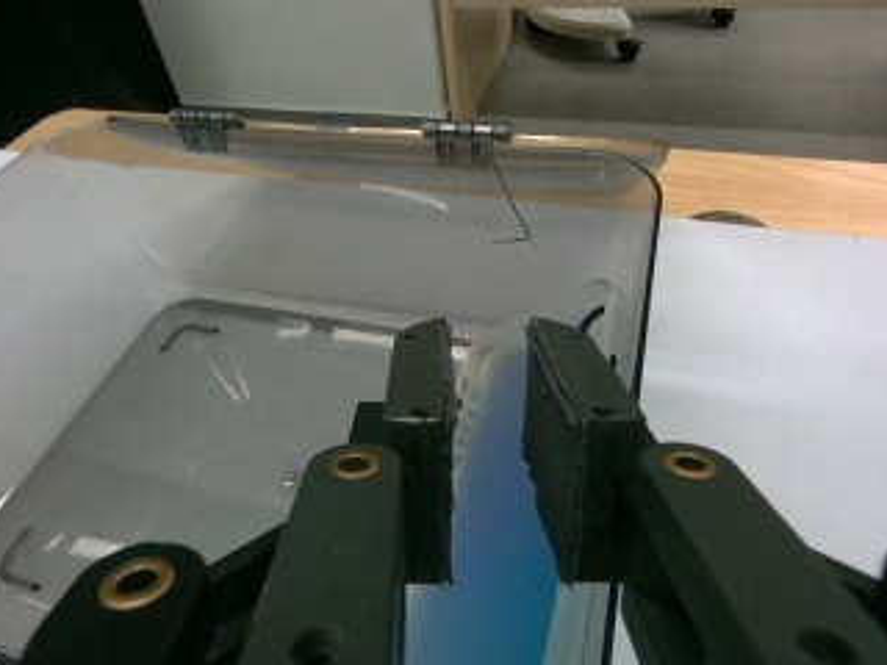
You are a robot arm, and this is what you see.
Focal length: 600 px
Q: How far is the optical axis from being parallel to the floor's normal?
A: 42 degrees
